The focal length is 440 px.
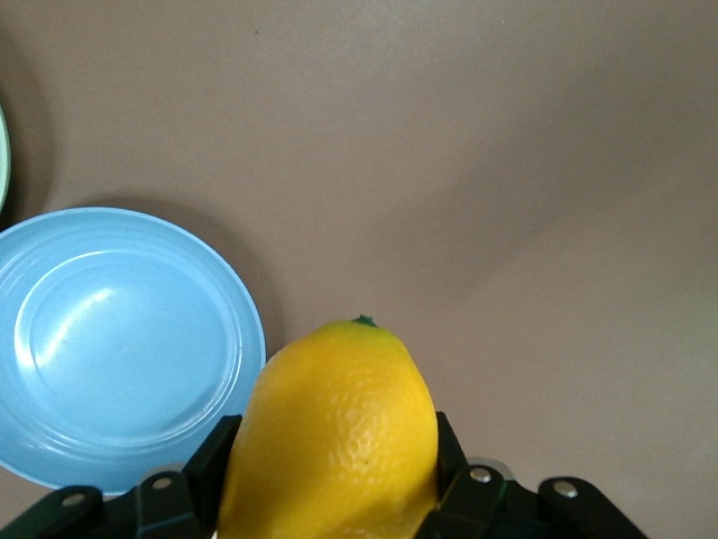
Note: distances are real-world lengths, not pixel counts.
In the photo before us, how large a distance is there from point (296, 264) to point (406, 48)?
167 millimetres

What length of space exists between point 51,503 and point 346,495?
69mm

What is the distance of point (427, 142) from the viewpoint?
309 mm

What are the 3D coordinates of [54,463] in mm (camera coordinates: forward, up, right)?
(284, -127, -203)

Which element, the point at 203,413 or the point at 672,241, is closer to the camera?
the point at 203,413

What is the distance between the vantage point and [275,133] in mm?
292

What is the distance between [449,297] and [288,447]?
0.783ft

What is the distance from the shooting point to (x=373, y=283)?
322 millimetres

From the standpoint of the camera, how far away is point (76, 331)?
0.29m

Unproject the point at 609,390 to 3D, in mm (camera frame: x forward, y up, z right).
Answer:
(374, -103, 215)

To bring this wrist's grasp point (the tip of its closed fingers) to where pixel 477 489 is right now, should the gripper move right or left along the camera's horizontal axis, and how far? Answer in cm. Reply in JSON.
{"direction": "right", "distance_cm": 3.9}

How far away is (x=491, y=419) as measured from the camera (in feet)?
1.19

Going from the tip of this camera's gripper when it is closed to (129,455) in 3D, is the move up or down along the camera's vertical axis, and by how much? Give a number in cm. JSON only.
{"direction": "down", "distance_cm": 7.0}

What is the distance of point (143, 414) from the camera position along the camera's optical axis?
306mm

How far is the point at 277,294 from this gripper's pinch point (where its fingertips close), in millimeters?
163

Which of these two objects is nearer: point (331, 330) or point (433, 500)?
point (433, 500)

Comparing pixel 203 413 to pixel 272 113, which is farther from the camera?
pixel 203 413

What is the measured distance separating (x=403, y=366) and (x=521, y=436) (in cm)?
28.6

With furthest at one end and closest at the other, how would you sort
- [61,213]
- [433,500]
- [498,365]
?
[498,365] > [61,213] > [433,500]

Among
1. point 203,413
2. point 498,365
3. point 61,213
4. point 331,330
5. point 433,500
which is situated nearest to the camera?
point 433,500

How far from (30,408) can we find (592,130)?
0.44m

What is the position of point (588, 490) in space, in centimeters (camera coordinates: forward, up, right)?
(10.2, -5.2, 5.4)

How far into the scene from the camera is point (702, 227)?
0.36 m

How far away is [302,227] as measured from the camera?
1.005 ft

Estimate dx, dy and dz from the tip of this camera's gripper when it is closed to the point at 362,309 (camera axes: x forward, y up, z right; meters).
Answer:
(0.161, 0.031, 0.012)

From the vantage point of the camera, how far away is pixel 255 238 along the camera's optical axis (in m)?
0.30

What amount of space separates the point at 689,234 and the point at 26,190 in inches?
19.46
